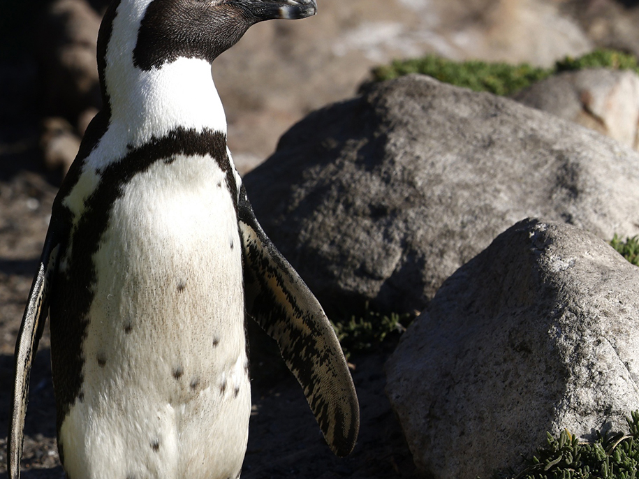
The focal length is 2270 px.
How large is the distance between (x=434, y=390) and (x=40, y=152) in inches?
453

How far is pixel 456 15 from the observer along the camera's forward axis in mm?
18802

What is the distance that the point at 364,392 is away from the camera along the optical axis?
10.1 m

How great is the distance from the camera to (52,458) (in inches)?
425

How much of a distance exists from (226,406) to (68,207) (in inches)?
35.4

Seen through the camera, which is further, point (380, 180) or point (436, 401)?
point (380, 180)

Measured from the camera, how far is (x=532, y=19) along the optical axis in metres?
19.3

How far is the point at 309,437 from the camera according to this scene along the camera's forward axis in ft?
33.1

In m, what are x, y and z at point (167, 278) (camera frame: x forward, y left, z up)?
(7.36, 0.49, -0.13)

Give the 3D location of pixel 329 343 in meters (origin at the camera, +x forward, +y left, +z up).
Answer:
(8.41, -0.04, -0.39)

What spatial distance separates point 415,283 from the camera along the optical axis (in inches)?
409

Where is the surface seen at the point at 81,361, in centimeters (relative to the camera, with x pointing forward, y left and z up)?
(769, 81, -41)

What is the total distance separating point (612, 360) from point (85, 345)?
5.76 feet

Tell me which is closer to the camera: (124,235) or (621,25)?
(124,235)

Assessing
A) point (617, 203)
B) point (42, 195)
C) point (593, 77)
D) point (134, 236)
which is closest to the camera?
point (134, 236)

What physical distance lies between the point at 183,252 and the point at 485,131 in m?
3.93

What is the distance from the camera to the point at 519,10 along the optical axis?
1914cm

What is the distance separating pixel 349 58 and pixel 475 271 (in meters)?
9.32

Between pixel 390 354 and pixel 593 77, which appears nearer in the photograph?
pixel 390 354

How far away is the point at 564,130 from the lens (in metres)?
11.1

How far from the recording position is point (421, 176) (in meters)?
10.7

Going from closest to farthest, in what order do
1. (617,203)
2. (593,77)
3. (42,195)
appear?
1. (617,203)
2. (593,77)
3. (42,195)

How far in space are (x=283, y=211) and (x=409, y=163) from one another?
0.78 meters
